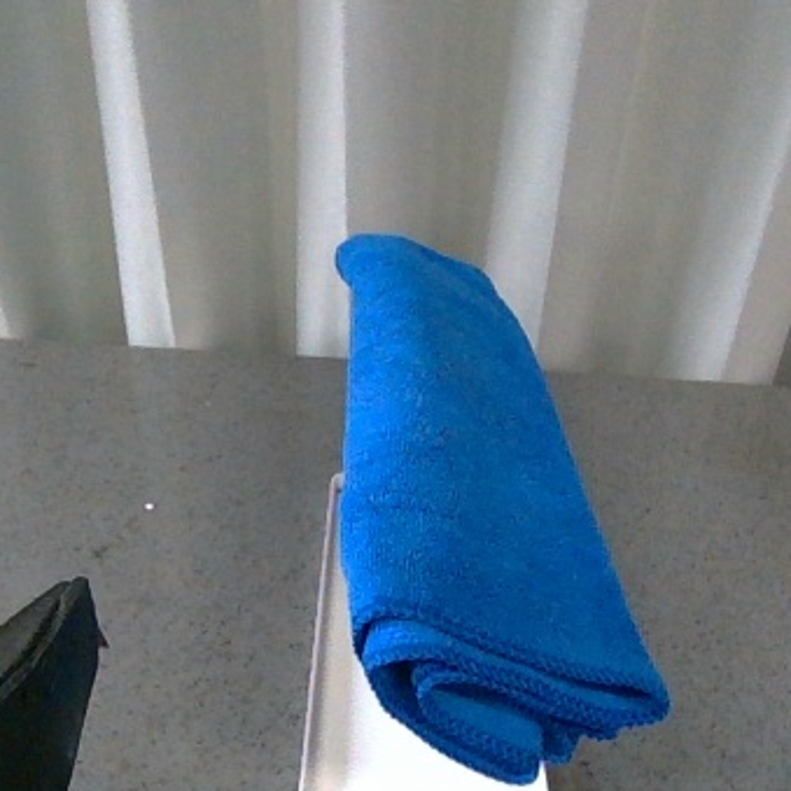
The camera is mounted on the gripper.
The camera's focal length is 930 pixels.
Distance from the fingertips to the tray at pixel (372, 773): 335mm.
Distance from the fingertips to the blue towel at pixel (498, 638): 209mm.
